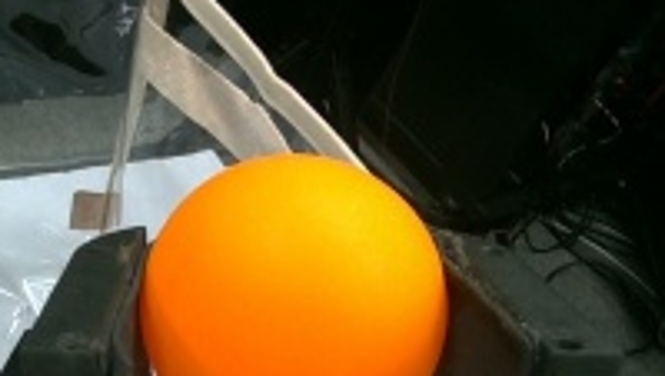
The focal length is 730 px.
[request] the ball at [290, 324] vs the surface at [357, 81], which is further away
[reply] surface at [357, 81]
